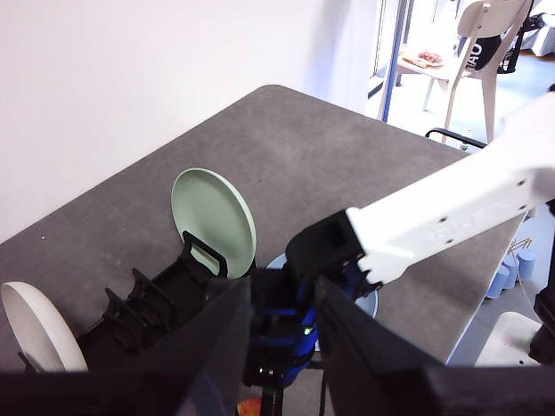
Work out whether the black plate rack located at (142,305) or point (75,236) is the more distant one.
point (75,236)
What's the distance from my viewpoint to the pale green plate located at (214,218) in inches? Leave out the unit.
27.5
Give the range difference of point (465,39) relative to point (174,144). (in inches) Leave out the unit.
29.3
